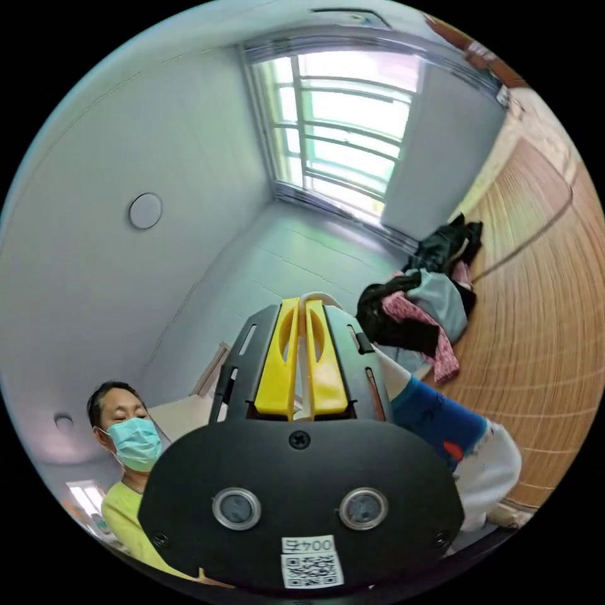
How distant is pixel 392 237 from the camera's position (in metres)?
2.616

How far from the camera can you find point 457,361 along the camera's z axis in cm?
53.7

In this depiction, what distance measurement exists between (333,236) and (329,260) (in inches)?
20.47

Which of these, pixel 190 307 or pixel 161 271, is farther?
pixel 190 307

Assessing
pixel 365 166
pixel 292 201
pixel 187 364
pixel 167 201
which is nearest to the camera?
pixel 167 201

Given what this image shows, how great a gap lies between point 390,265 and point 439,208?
1.260m

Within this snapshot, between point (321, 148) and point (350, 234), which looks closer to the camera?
point (321, 148)

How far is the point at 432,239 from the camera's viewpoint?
0.901 meters

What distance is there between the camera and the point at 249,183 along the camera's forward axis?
8.443 ft

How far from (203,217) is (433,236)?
2878 millimetres

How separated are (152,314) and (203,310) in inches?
36.67

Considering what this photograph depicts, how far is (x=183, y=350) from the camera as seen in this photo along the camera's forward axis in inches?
105.34

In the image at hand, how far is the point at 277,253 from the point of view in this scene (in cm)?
298.2

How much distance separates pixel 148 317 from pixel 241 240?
2.205 m

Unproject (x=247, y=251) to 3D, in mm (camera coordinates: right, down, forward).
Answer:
(-1014, -1020, 3062)

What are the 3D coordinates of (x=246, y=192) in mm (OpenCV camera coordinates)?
(-1017, -2043, 2668)

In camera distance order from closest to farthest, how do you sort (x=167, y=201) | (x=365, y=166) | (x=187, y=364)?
1. (x=167, y=201)
2. (x=365, y=166)
3. (x=187, y=364)

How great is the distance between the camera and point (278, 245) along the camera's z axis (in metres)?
3.028

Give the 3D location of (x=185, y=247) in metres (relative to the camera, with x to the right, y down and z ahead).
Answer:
(-1.816, -0.924, 2.281)

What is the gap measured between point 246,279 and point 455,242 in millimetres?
2847

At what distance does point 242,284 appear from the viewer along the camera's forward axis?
2884 millimetres

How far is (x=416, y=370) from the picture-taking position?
0.808 metres

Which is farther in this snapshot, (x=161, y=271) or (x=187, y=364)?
(x=187, y=364)
